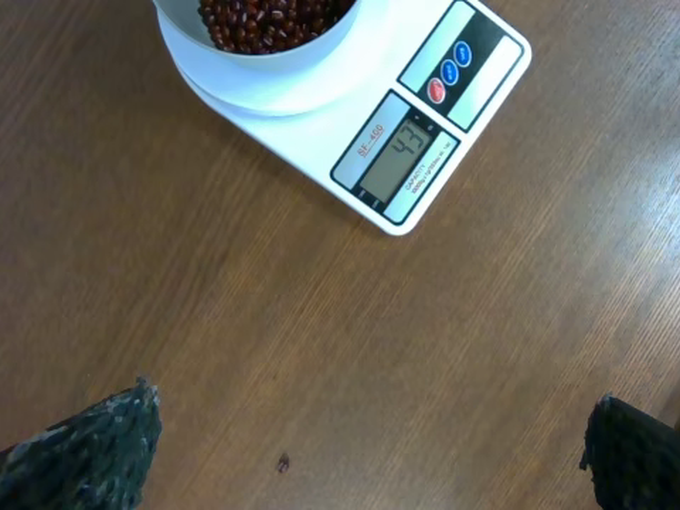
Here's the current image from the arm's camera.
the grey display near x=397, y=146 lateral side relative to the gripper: right
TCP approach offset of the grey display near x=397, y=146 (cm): 22.0
